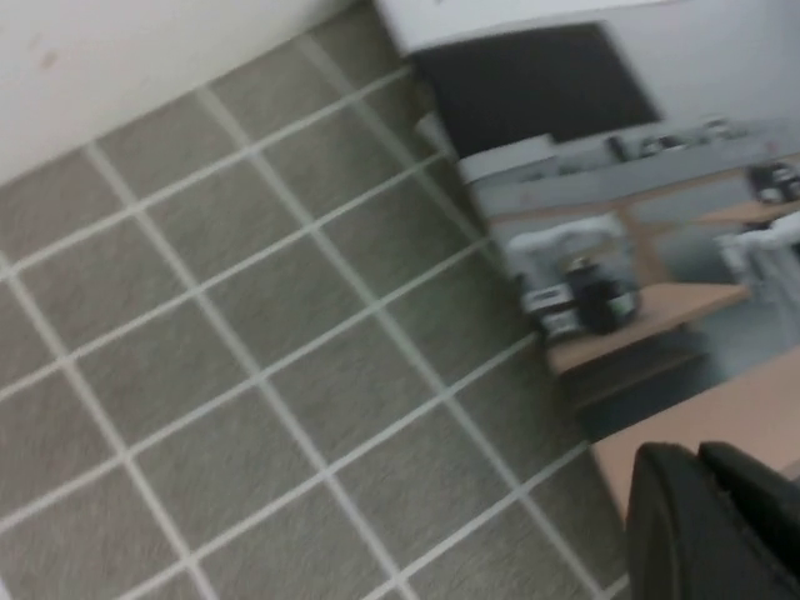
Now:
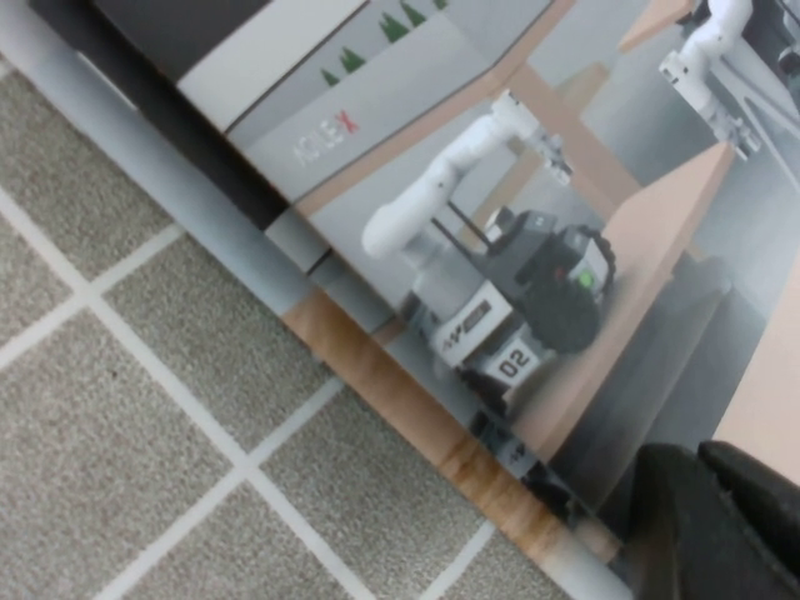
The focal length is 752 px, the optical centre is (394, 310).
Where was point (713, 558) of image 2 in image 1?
on the gripper
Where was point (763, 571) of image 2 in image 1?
on the gripper
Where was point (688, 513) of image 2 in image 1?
on the gripper
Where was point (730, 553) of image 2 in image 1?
on the gripper
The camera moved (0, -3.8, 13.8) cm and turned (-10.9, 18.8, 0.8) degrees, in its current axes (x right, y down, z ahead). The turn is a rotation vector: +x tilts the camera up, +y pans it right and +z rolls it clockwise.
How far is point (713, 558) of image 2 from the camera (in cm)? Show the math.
In image 1: it moves with the camera, so can't triangulate
Estimated depth ≈ 7.9 cm
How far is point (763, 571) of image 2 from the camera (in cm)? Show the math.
In image 1: it moves with the camera, so can't triangulate
Estimated depth ≈ 7.6 cm
